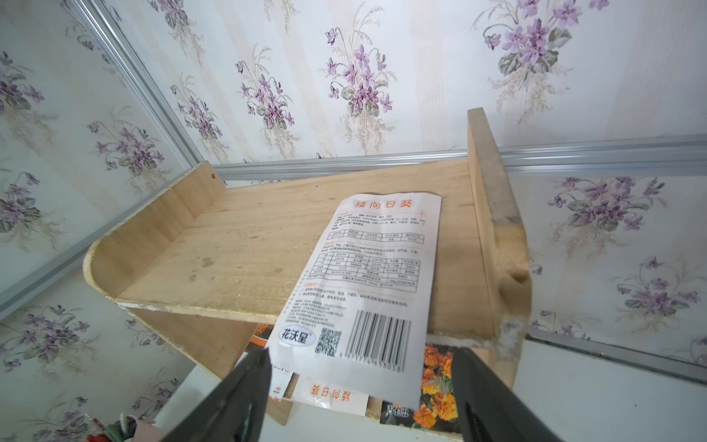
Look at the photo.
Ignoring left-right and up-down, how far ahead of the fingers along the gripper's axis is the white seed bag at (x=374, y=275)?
9.3cm
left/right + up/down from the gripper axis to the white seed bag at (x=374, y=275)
Right 1.3cm, down 3.5cm
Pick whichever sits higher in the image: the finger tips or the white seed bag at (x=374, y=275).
The white seed bag at (x=374, y=275)
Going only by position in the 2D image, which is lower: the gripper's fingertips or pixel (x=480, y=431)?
Pixel (x=480, y=431)
